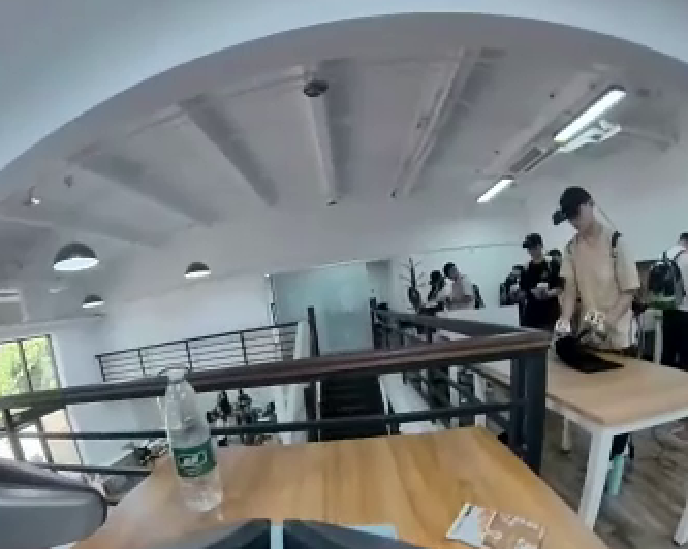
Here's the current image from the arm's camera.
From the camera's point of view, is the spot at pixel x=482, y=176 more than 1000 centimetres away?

No

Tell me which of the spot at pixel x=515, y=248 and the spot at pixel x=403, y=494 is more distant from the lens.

The spot at pixel x=515, y=248

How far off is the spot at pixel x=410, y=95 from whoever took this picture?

381 centimetres

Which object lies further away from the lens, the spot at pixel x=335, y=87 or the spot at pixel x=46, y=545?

The spot at pixel x=335, y=87

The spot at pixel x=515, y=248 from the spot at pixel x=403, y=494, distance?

688 centimetres

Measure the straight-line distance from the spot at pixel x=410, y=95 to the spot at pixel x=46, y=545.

450 centimetres

